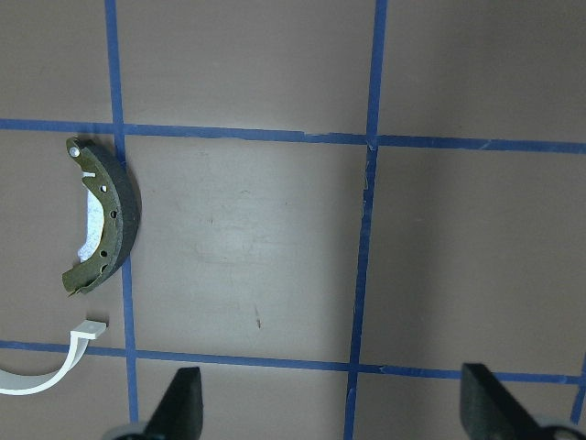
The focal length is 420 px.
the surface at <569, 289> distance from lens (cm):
41.8
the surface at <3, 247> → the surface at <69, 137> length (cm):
14.1
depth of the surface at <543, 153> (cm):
38.9
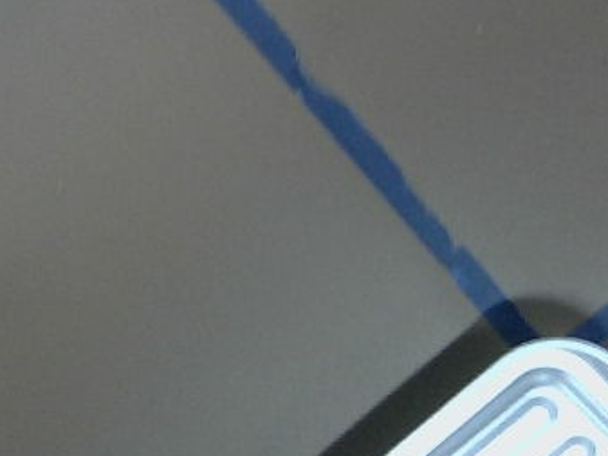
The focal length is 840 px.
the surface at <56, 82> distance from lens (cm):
26.3
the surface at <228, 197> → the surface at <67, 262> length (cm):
5.8
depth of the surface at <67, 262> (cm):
27.8
